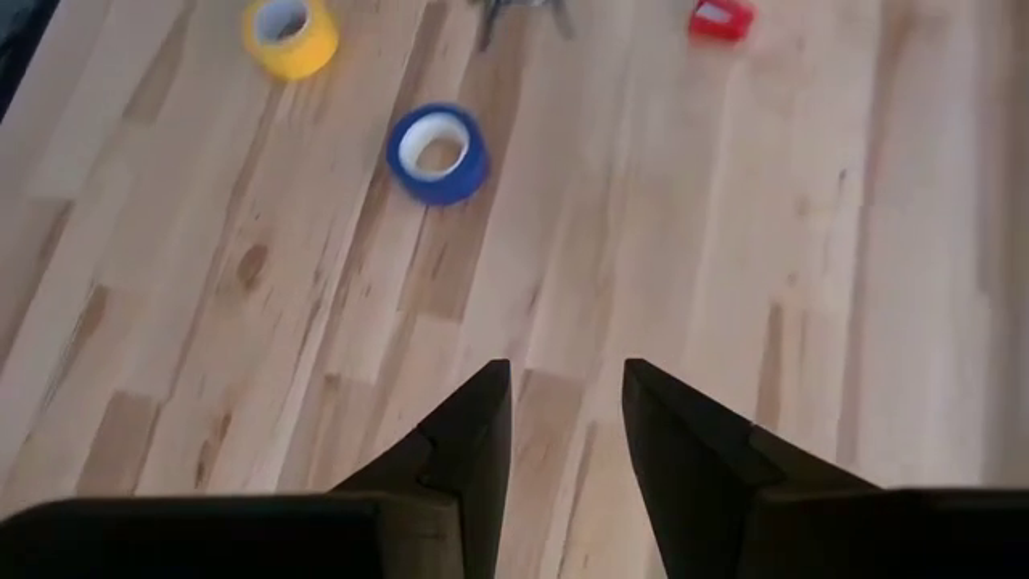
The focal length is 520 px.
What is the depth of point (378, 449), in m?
0.32
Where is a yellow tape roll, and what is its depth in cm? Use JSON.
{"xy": [291, 37], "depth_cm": 36.1}
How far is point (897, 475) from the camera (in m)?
0.28
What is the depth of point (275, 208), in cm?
36.1
